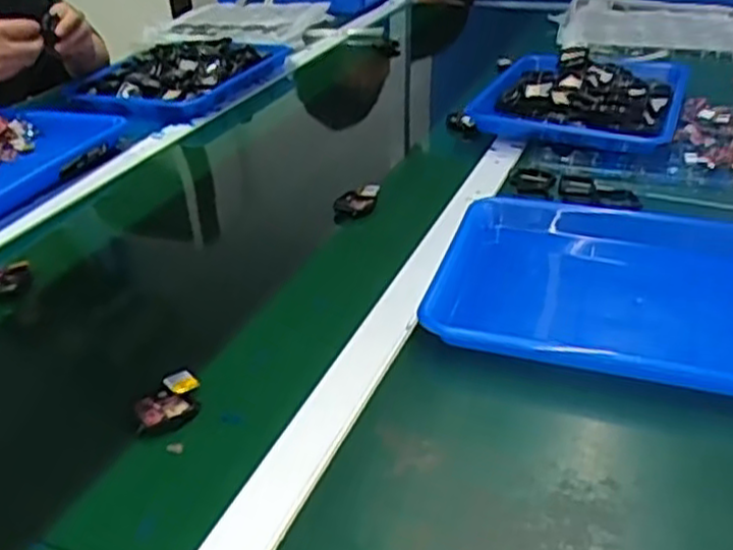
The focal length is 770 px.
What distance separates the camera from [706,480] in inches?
19.02

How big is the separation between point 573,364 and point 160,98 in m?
0.738

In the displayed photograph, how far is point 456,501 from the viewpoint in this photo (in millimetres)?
469

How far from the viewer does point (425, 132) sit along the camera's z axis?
188.7 centimetres

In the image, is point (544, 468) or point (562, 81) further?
point (562, 81)

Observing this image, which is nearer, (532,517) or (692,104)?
(532,517)

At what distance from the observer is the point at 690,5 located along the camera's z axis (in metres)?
1.551

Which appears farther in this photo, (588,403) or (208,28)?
(208,28)

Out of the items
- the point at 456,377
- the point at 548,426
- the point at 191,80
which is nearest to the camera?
the point at 548,426

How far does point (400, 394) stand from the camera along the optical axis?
55.9cm

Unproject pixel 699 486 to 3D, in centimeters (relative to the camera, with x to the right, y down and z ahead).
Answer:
(20.6, 13.1, 47.7)

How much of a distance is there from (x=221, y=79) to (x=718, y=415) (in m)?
0.844

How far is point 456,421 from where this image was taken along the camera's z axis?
0.542 metres

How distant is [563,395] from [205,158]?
190.4 centimetres

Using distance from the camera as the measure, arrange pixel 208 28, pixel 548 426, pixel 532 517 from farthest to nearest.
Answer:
1. pixel 208 28
2. pixel 548 426
3. pixel 532 517

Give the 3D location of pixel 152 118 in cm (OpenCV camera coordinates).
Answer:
(-30.4, -22.2, 109.5)

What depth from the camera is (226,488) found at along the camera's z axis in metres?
0.482

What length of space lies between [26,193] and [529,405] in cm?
62.4

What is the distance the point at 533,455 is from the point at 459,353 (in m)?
0.118

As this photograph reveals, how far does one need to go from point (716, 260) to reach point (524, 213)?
17.9 cm

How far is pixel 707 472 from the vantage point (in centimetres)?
49.0

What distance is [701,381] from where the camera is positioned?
54.5cm

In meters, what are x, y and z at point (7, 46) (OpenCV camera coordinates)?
(-0.459, -0.293, 0.986)
